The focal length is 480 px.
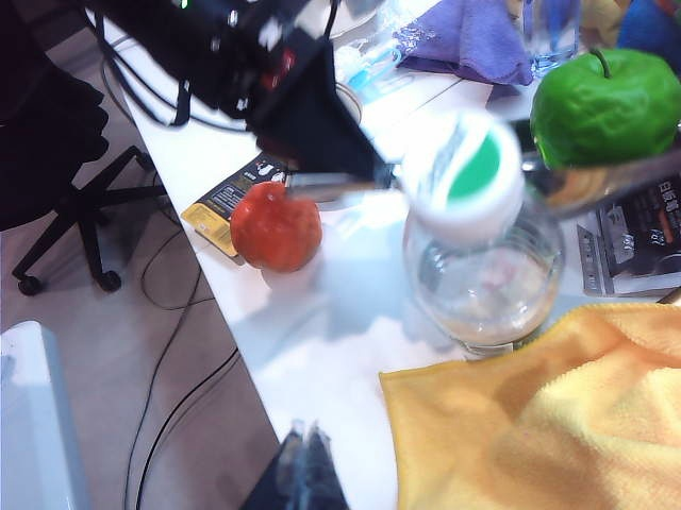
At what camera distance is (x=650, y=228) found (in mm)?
318

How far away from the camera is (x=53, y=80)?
136.7 cm

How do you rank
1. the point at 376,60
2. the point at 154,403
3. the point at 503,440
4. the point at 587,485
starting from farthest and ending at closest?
the point at 154,403 > the point at 376,60 > the point at 503,440 > the point at 587,485

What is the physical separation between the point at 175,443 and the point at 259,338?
1045 mm

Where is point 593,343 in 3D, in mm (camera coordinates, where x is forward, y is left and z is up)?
(242, -123, -45)

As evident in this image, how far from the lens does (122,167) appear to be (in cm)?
190.8

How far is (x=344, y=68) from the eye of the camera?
1.713ft

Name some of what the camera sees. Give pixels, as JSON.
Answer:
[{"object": "apple", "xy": [601, 103]}]

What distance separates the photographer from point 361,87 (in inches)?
20.51

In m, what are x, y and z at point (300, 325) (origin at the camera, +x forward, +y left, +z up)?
(0.390, 0.037, -0.058)

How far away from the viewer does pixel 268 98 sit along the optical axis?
0.771 feet

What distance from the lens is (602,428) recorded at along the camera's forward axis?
0.657 feet

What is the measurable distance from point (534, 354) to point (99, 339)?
1.605 m

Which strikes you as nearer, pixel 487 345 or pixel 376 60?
pixel 487 345

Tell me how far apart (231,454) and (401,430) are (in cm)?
102.4

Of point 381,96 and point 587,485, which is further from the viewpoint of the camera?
point 381,96

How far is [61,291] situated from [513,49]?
1.828 metres

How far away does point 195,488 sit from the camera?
1.185 m
